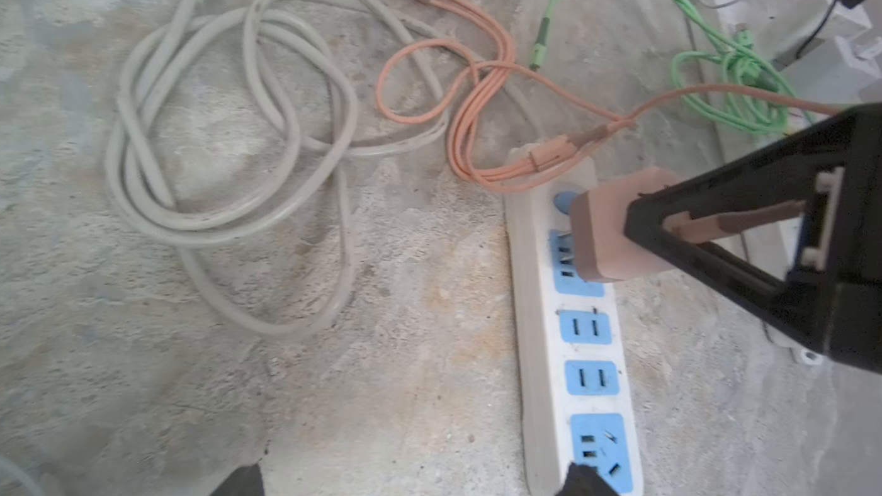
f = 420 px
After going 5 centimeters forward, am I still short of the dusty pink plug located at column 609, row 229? Yes
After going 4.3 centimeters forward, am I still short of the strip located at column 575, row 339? Yes
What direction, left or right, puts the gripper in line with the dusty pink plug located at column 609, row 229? It's right for the dusty pink plug located at column 609, row 229.
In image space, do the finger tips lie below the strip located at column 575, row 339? Yes.
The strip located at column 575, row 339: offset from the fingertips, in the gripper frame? The TCP reaches the strip located at column 575, row 339 after a tool-frame translation of 0.080 meters right, 0.051 meters down and 0.106 meters forward.
